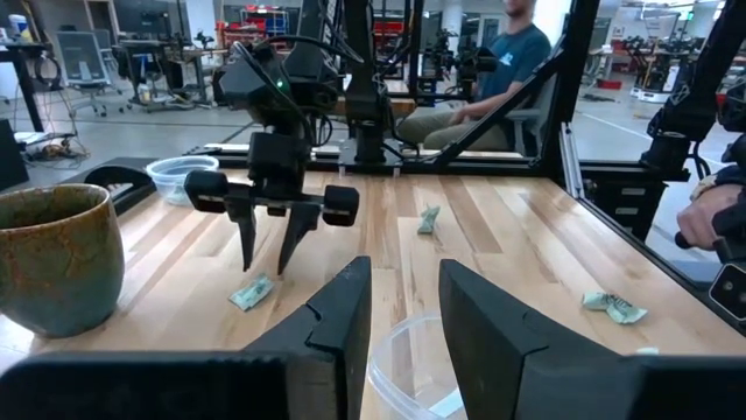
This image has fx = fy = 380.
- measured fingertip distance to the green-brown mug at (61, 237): 30.2 cm
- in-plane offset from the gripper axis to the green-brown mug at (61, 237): left 24.9 cm, then down 5.8 cm
